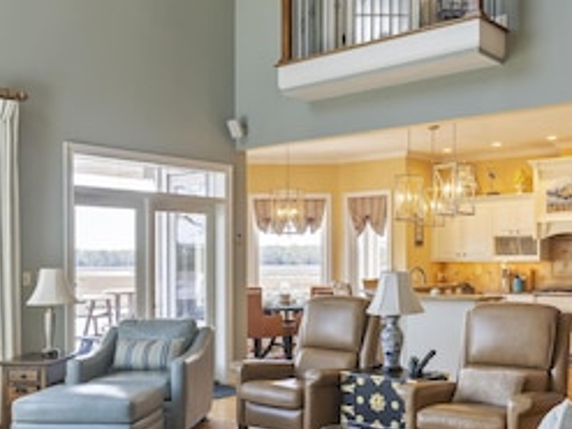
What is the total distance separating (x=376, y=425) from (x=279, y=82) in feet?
12.3

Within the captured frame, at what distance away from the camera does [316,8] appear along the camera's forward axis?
23.1 ft

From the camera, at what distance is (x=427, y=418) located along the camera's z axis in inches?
146

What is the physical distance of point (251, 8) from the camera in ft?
24.8

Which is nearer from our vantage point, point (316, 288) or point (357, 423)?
point (357, 423)

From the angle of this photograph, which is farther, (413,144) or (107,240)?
(413,144)

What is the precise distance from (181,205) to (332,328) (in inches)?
113

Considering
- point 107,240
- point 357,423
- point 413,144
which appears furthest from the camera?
point 413,144

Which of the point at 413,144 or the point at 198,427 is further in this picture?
the point at 413,144

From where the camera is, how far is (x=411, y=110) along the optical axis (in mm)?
6218

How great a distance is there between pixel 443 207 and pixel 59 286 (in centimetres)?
503

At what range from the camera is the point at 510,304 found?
13.6ft

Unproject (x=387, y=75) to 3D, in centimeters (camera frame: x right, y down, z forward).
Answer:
(89, -118, 596)

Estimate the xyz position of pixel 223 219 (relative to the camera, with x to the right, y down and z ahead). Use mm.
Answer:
(-651, 70, 7489)

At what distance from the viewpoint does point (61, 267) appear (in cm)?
613

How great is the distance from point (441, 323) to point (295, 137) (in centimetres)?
240

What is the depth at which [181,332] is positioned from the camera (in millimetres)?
5277

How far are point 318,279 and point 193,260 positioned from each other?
3.86 meters

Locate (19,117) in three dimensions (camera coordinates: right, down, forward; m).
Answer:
(-2.17, -0.78, 5.90)

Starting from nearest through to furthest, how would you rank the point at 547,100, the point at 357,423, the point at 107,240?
the point at 357,423, the point at 547,100, the point at 107,240

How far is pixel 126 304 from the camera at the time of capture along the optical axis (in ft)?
22.8

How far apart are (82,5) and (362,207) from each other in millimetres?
5387

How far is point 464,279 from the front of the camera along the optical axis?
1021cm
